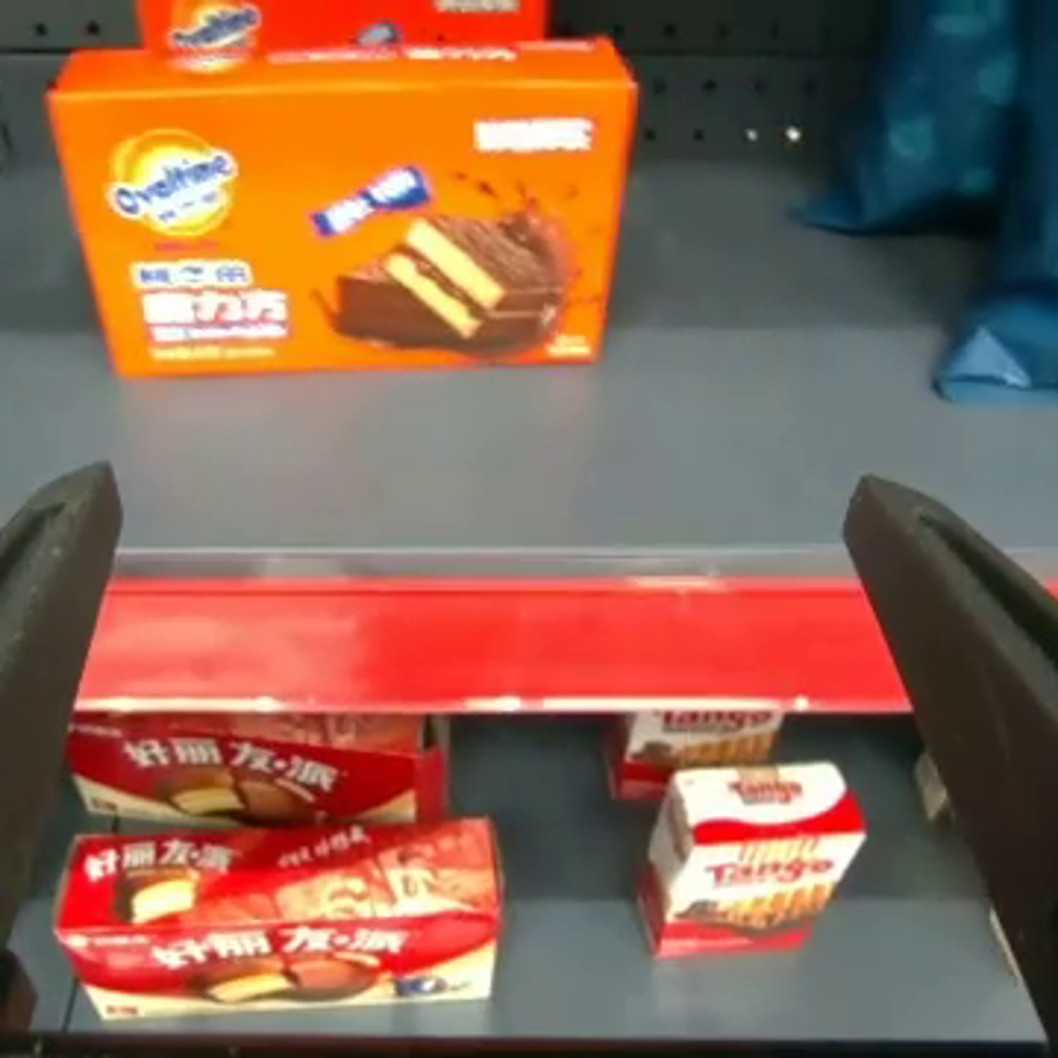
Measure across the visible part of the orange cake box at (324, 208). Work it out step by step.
Physical size ≈ 18.2 cm
Opposite edges: (73, 214), (617, 203)
Apparent size = √((617 − 73)² + (214 − 203)²) = 544 px
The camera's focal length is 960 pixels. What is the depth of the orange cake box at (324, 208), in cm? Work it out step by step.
Distance from the camera = focal length × physical size / apparent size = 960 × 18.2 / 544 = 32.1 cm
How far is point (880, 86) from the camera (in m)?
0.420
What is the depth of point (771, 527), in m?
0.293
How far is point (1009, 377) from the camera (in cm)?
34.3
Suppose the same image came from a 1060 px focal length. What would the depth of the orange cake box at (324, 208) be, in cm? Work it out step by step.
Distance from the camera = focal length × physical size / apparent size = 1060 × 18.2 / 544 = 35.5 cm
